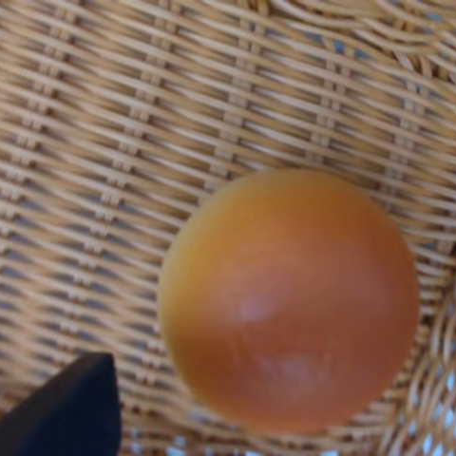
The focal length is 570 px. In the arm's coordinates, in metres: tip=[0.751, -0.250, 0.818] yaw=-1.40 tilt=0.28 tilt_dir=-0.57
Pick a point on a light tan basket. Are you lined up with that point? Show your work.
Light tan basket: pixel (124, 142)
Where the gripper would land: (263, 295)
Gap right in the picture: about -0.039 m
Gap up in the picture: about 0.047 m
Picture right, in the arm's axes = (cos(yaw), sin(yaw)) = (cos(-1.40), sin(-1.40)) = (0.170, -0.985)
Picture up, in the arm's axes = (-sin(yaw), cos(yaw)) = (0.985, 0.170)
Move = gap right * picture right + gap up * picture up = -0.039 * (0.170, -0.985) + 0.047 * (0.985, 0.170) = (0.040, 0.046) m
Goal = tip + move = (0.751, -0.250) + (0.040, 0.046) = (0.791, -0.204) m
Distance to move = sqrt(0.040^2 + 0.046^2) = 0.061 m
Lined up (within 0.02 m)? 0.061 >= 0.02, so no
